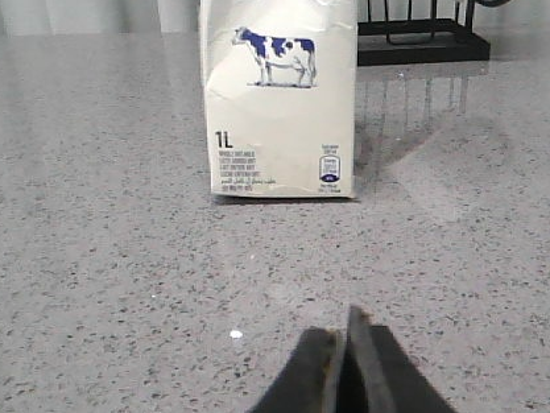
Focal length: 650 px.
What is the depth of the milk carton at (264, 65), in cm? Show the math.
Real size ≈ 7.1 cm
Opposite edges: (202, 65), (355, 65)
Size in pixels = 355 − 202 = 153 px
Depth = focal length × real size / size in pixels = 650 × 7.1 / 153 = 30.2 cm
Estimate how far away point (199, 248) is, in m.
0.29
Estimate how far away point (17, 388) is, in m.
0.21
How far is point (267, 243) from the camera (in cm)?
29.6
